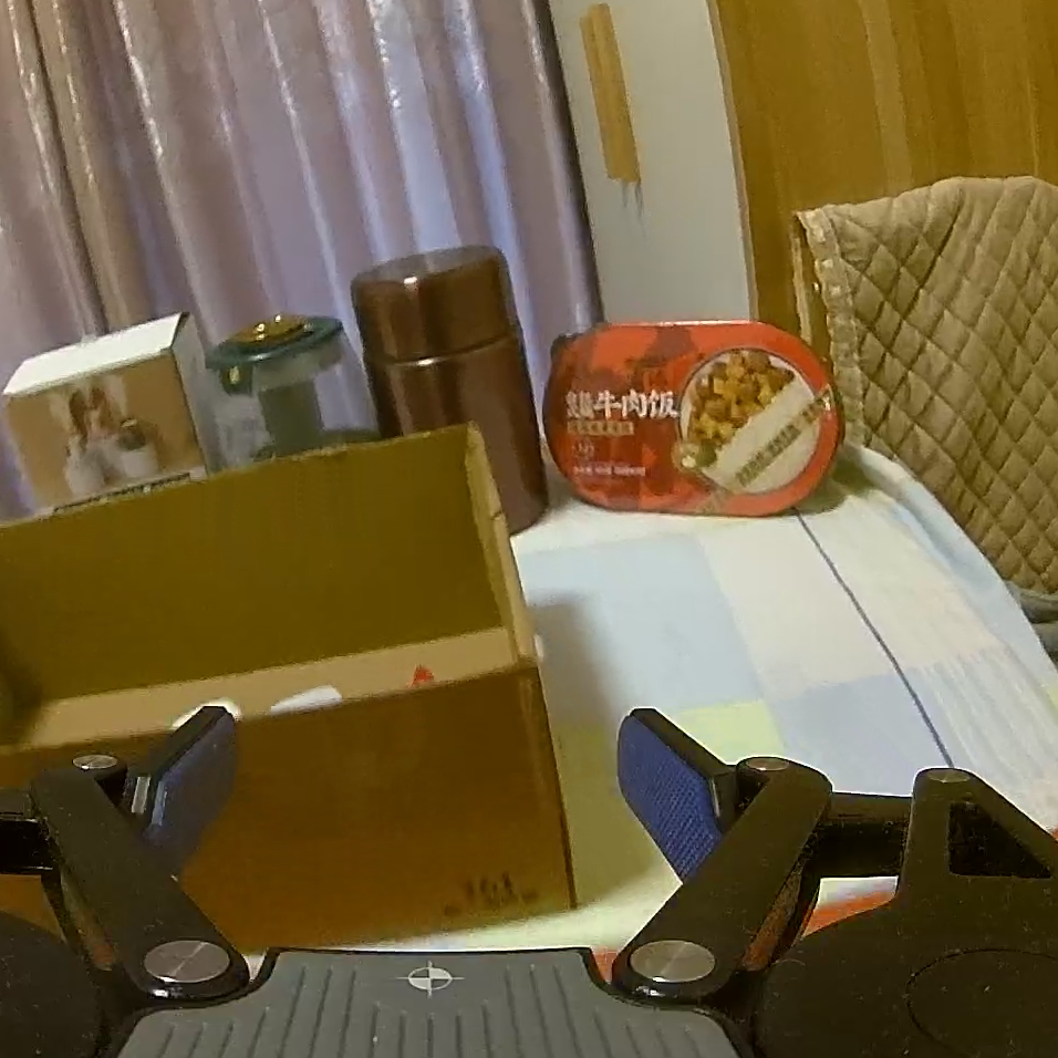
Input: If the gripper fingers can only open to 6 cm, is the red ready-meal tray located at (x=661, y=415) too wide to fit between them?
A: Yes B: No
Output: A
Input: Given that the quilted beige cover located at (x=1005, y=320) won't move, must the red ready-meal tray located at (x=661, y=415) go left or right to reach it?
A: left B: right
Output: B
